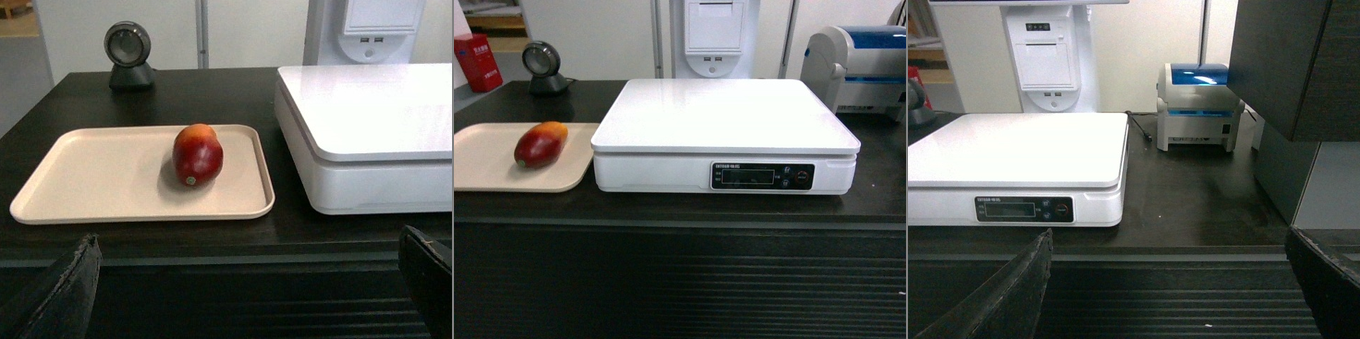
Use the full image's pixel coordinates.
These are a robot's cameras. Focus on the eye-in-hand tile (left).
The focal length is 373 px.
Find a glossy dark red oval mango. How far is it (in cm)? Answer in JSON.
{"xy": [198, 154], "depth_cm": 44.1}
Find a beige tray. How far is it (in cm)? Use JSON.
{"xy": [95, 180], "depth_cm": 48.2}
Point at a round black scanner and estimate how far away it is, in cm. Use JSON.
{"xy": [128, 55], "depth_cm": 74.8}
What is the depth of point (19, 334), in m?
0.067
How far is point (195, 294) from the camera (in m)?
0.397
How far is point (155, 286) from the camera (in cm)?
39.2
